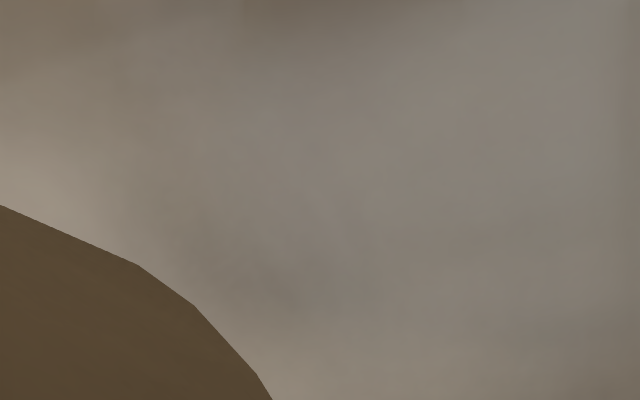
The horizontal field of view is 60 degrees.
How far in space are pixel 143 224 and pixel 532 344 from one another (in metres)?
0.338

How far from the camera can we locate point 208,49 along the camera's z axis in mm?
300

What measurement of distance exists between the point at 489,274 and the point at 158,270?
246mm

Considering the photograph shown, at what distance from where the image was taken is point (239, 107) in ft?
1.056

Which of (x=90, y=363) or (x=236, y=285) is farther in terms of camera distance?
(x=236, y=285)

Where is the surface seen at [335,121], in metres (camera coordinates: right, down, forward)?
(0.009, -0.047, 0.333)

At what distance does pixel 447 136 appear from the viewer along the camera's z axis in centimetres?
34.5

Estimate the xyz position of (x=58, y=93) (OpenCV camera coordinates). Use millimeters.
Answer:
(-146, -60, 308)

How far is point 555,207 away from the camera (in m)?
0.387

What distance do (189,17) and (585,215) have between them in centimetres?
29.8

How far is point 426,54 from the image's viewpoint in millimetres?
312

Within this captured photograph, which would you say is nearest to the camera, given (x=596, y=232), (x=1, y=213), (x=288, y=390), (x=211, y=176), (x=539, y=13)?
(x=1, y=213)

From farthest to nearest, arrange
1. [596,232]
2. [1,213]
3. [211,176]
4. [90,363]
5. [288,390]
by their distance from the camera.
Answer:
[288,390] → [596,232] → [211,176] → [1,213] → [90,363]

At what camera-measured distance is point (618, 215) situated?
39.6 centimetres

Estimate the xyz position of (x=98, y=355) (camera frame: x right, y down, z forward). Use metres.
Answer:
(-0.026, 0.018, 0.065)

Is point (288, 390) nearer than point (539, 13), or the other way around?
point (539, 13)

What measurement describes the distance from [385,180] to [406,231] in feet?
0.157

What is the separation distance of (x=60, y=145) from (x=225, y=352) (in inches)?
10.86

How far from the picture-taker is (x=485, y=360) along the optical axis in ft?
1.587

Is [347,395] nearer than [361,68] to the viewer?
No

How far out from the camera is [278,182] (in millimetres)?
355

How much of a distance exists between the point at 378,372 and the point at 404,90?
0.875ft

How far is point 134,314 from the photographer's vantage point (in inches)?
3.31
